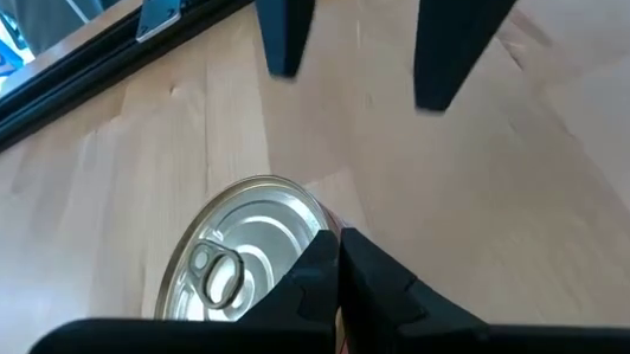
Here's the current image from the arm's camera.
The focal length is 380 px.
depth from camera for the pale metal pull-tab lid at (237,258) around 12.7 cm
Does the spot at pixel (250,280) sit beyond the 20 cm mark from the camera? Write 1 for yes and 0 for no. 0
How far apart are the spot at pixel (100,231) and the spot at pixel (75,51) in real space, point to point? around 25.3 cm
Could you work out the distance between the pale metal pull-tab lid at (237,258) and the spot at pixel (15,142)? around 42.3 cm
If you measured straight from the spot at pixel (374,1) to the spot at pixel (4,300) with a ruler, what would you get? around 35.1 cm
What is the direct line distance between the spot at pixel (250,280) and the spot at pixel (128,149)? around 23.1 cm
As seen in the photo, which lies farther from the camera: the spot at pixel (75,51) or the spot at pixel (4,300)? the spot at pixel (75,51)
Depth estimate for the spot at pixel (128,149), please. around 30.7 cm
